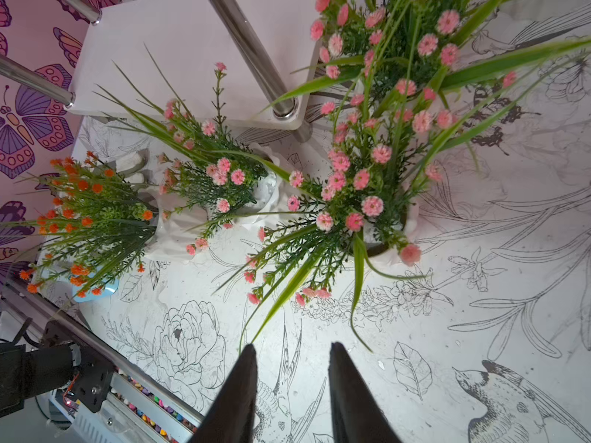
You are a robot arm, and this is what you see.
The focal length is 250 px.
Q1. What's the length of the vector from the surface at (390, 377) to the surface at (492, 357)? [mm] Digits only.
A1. 93

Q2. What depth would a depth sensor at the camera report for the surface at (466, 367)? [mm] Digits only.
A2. 238

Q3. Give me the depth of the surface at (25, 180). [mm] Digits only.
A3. 560

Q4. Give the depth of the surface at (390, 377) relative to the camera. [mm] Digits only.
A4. 260

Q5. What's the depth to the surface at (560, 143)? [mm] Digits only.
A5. 237

